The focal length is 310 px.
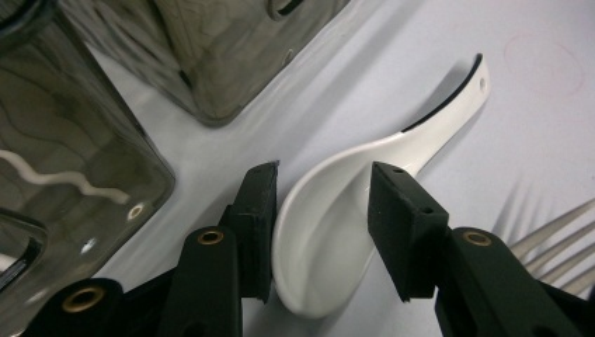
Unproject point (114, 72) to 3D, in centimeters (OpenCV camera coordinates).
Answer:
(-8.1, -4.3, 13.4)

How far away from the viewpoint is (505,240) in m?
0.115

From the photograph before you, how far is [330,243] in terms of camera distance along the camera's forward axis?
94 millimetres

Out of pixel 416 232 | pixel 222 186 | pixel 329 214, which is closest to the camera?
pixel 416 232

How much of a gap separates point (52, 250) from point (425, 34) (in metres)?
0.174

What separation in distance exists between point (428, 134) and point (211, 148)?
8.4cm

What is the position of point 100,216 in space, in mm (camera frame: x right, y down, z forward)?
(-56, 14, 86)

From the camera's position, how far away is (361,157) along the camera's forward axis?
102 millimetres

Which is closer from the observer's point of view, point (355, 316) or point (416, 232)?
point (416, 232)

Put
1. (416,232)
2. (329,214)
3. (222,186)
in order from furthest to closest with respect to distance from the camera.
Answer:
(222,186), (329,214), (416,232)

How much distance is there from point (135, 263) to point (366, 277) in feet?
0.265

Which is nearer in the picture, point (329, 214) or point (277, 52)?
point (329, 214)

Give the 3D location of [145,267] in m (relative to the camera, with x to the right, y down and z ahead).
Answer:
(-0.052, 0.034, 0.104)

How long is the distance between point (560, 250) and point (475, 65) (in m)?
0.087

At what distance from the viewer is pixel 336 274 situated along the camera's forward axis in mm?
94

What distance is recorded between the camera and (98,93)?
64 mm

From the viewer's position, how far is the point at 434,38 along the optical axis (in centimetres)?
15.3

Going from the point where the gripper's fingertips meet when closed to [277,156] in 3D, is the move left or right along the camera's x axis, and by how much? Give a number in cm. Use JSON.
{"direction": "left", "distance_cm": 1.8}

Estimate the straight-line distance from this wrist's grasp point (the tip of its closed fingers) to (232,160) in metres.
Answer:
0.038

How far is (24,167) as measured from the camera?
0.193 feet

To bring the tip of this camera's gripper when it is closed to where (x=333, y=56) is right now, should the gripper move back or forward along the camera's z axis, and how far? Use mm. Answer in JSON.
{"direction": "forward", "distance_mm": 31}

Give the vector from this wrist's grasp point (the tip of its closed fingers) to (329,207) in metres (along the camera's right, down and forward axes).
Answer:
(0.000, 0.005, -0.016)

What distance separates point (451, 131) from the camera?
12.9 centimetres

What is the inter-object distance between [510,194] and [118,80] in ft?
0.565

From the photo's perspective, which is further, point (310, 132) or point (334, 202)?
point (310, 132)

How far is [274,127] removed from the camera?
0.422ft

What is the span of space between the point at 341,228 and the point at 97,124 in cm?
7.2
